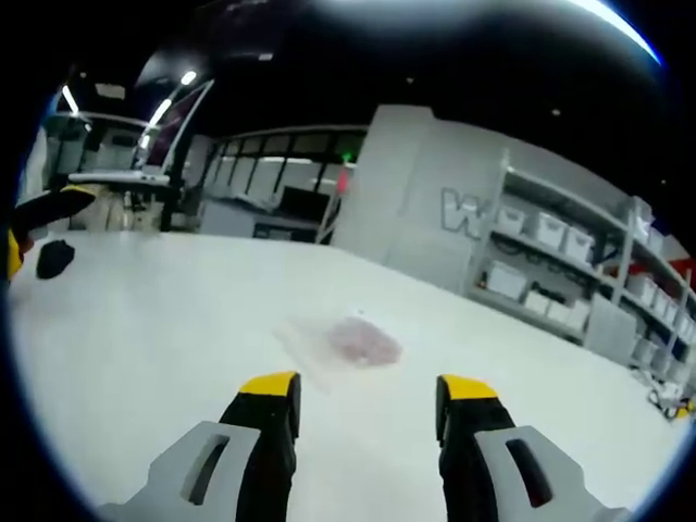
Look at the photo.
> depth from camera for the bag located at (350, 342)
About 24.4 centimetres
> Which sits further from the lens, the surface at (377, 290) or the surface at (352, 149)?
The surface at (352, 149)
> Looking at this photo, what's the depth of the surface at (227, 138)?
About 432.4 centimetres
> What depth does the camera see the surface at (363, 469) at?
About 10.7 centimetres
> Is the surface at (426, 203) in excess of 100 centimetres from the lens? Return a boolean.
True
